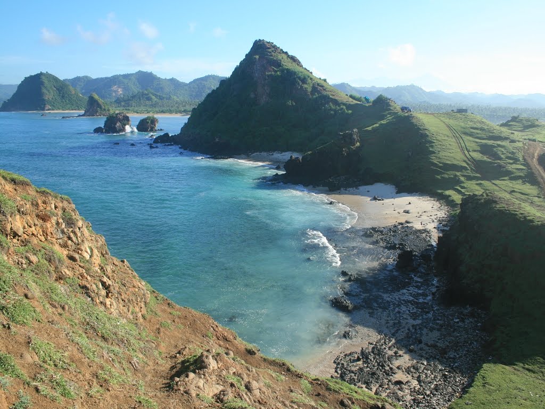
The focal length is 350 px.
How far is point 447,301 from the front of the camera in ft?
105

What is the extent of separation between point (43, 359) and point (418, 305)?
30146 mm

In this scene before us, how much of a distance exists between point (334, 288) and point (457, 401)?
15618mm

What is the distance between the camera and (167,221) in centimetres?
5094

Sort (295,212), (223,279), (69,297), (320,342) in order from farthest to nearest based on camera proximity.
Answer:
(295,212), (223,279), (320,342), (69,297)

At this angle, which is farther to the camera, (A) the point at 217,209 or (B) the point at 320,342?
(A) the point at 217,209

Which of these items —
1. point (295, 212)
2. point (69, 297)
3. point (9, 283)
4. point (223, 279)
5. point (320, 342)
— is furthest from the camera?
point (295, 212)

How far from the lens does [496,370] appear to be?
2230cm

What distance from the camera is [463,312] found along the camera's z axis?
3038 centimetres

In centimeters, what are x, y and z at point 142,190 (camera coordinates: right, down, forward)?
(-2490, -270, 6706)

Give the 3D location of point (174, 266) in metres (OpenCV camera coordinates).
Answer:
(-10.55, 6.64, 37.84)

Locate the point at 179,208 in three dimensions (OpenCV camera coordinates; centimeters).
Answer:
(-1542, 66, 5784)

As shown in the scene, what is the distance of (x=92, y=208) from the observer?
53.7 meters

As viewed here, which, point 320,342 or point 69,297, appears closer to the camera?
point 69,297

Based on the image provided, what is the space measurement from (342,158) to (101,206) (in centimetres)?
4928

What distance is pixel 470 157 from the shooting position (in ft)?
231

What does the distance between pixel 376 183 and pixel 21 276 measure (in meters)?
67.1

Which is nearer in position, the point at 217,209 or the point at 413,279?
the point at 413,279

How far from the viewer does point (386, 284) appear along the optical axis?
1406 inches

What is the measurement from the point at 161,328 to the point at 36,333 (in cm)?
790

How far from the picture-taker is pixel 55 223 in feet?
53.2

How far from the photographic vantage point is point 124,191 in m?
65.5

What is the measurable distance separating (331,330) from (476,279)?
575 inches
